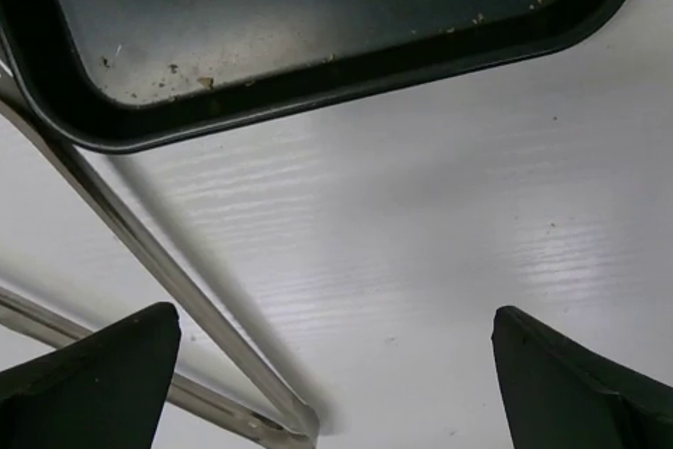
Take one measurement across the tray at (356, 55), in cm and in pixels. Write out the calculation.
True size: about 22.2 cm
Edge pixels: (4, 33), (593, 33)
Apparent size = 593 - 4 = 589 px
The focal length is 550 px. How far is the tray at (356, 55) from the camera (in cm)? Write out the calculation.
Distance from the camera = focal length * true size / apparent size = 550 * 22.2 / 589 = 20.7 cm
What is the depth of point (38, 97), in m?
0.218
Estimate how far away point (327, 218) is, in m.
0.249
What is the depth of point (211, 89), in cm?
23.2
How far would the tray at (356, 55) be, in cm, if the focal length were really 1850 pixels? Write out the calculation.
Distance from the camera = focal length * true size / apparent size = 1850 * 22.2 / 589 = 69.7 cm
